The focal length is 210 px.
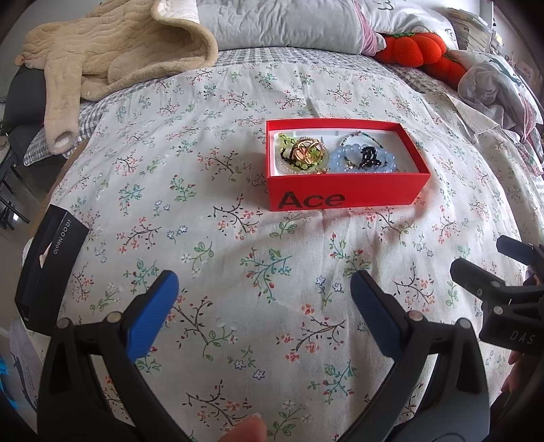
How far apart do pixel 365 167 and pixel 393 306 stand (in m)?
0.17

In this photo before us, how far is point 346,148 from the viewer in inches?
8.30

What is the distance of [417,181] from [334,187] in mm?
96

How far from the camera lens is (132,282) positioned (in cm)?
17.9

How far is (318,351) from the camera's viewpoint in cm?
14.3

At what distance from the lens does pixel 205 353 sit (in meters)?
0.14

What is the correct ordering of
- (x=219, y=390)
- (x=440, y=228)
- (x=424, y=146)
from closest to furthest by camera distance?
(x=219, y=390), (x=440, y=228), (x=424, y=146)

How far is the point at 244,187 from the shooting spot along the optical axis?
241 mm

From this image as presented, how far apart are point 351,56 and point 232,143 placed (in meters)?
0.59

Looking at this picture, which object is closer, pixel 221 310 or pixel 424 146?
pixel 221 310

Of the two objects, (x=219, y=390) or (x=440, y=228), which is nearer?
(x=219, y=390)

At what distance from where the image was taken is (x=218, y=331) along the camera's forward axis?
156 millimetres

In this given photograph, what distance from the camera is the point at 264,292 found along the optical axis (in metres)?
0.18

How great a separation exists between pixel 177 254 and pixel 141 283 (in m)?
0.05

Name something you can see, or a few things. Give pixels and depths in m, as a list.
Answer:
- red cardboard box (343, 198): 0.206 m

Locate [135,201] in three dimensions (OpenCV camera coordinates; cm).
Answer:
(-16.8, -1.7, 23.9)

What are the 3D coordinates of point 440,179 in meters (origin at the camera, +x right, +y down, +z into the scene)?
(0.258, -0.050, 0.219)

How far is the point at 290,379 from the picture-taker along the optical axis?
0.13m
